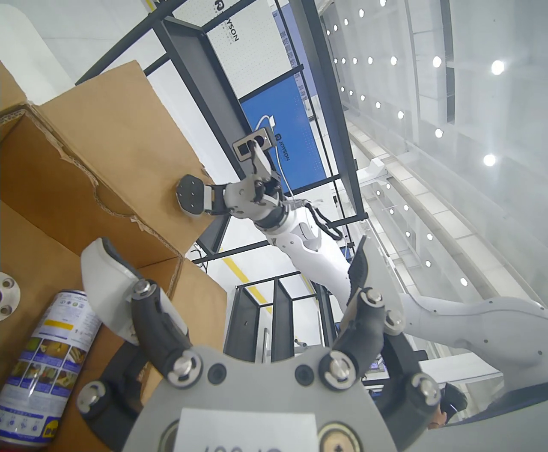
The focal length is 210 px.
### Which of these is closer to the viewer: the spot at pixel 466,91 or the spot at pixel 390,124? Use a full sentence.
Of the spot at pixel 466,91 and the spot at pixel 390,124, the one in front from the camera's view is the spot at pixel 466,91.

### Give me the direct distance from the spot at pixel 427,102 to the spot at pixel 92,28. (in metres) Use a full sentence.
Between the spot at pixel 427,102 and the spot at pixel 92,28, the distance is 5.53m.

### Which one is farther, camera-wise: the spot at pixel 410,214 or the spot at pixel 274,100? Use a full sentence.
Of the spot at pixel 410,214 and the spot at pixel 274,100, the more distant from the viewpoint is the spot at pixel 410,214.

### What's the depth of the spot at pixel 426,397 in this frame in metres? Use a full sentence.
The picture puts the spot at pixel 426,397 at a depth of 0.06m.

### From the camera's point of view, how much farther is the spot at pixel 427,102 than the spot at pixel 92,28 in metres? Use a full sentence.
Subtracting the depth of the spot at pixel 92,28 from that of the spot at pixel 427,102 gives 2.82m.

### What's the spatial distance between the spot at pixel 274,100 and the spot at pixel 390,124 in metres? Use a full sentence.
The spot at pixel 390,124 lies at a distance from the spot at pixel 274,100 of about 3.93m.

